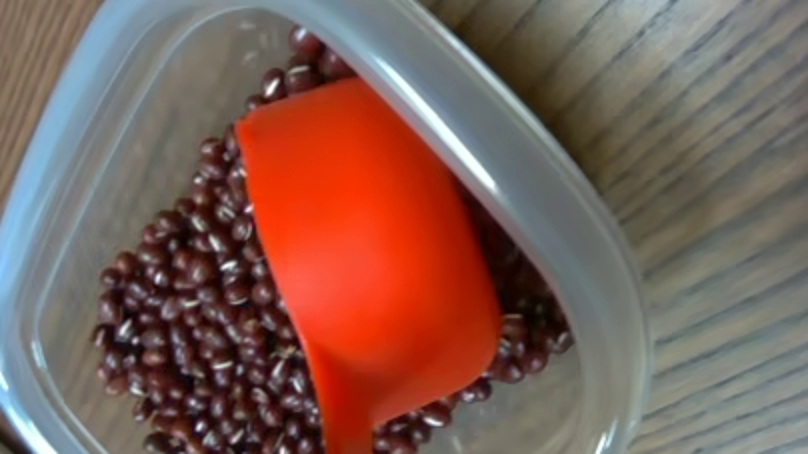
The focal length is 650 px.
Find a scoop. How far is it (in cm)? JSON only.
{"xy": [379, 267], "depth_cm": 11.4}
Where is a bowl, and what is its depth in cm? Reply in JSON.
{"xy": [183, 27], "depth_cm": 10.9}
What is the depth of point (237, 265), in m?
0.167
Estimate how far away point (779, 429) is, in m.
0.165
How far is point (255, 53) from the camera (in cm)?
14.6
